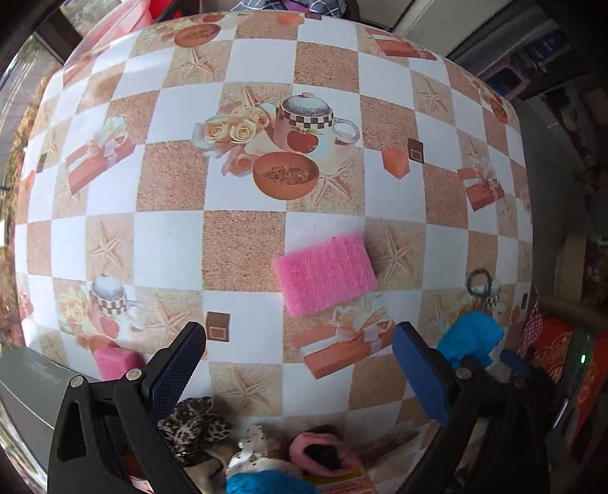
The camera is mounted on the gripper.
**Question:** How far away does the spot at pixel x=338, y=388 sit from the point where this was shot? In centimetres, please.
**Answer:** That's 19.7 cm.

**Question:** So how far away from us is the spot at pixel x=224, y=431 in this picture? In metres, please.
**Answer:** About 0.152 m from the camera.

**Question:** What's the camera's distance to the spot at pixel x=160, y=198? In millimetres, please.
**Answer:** Approximately 166 mm.

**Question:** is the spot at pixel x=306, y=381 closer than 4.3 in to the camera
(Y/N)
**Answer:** N

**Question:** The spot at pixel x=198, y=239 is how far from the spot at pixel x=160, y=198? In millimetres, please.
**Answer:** Roughly 50 mm.

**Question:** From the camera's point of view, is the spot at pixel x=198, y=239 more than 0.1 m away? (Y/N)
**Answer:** Y

